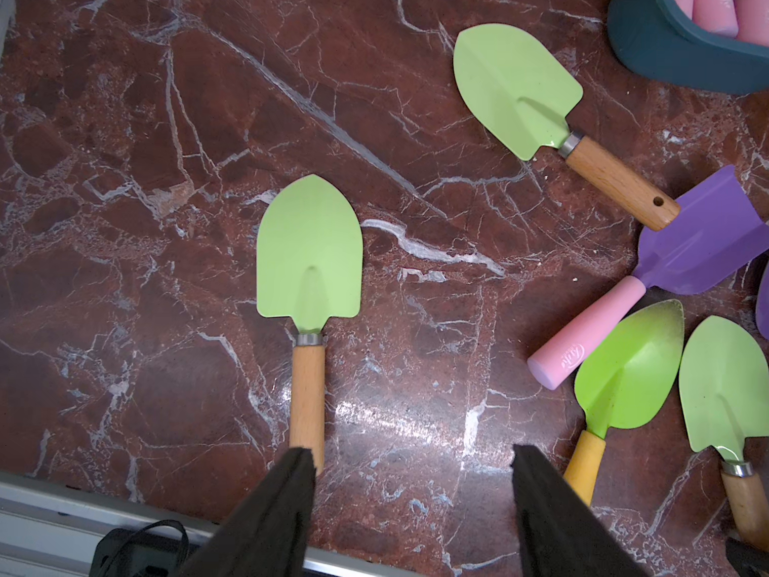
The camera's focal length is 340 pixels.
**Would moving the gripper left in the camera's view bring it closer to the green trowel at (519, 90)?**
No

**To move the green trowel farther from the frame's centre, would a left or right pan of the camera help?**
Left

